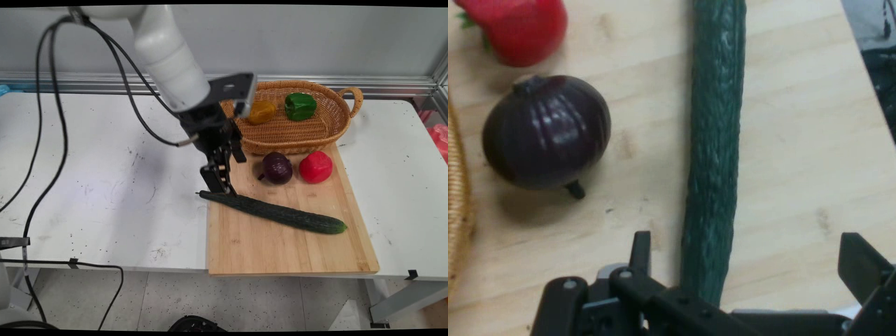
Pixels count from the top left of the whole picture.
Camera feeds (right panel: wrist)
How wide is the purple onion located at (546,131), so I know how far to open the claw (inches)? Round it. around 3 in
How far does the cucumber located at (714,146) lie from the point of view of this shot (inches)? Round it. around 11 in
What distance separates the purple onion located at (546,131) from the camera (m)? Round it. around 0.25 m
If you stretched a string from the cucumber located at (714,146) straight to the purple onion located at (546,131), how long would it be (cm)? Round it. around 11 cm
